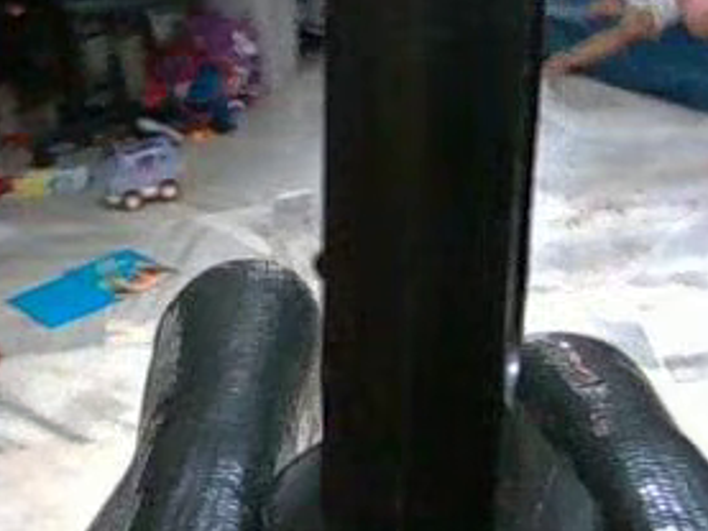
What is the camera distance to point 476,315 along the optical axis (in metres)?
0.06

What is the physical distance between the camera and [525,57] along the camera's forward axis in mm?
58

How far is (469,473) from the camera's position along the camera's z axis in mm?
58

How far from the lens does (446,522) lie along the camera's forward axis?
0.06 meters

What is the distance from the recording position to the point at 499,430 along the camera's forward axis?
0.195 ft

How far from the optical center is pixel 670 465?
70 mm

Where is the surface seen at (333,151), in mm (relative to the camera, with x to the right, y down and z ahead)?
(-1, -6, 59)

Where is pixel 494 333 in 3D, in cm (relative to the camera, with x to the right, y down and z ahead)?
(0.8, 0.4, 5.8)

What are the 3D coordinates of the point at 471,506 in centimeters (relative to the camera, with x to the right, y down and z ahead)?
(0.7, 1.4, 5.8)

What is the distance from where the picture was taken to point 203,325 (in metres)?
0.09

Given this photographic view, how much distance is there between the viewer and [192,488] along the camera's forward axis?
6.6cm

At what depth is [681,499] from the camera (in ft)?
0.22
